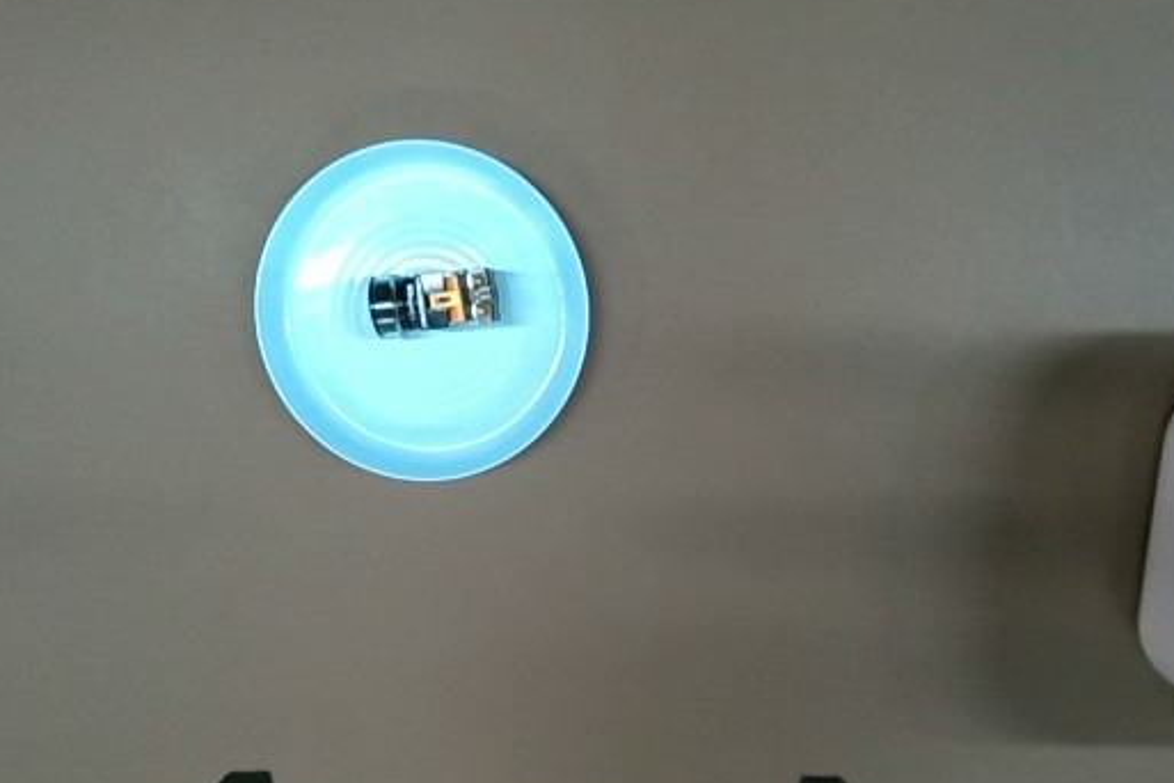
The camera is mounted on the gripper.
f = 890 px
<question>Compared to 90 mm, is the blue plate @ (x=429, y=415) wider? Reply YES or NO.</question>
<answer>YES</answer>
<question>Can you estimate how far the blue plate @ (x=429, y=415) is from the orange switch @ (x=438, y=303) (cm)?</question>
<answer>7.2 cm</answer>
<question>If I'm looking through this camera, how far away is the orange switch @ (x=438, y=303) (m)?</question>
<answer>0.470 m</answer>
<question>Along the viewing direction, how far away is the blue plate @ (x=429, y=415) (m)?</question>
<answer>0.513 m</answer>
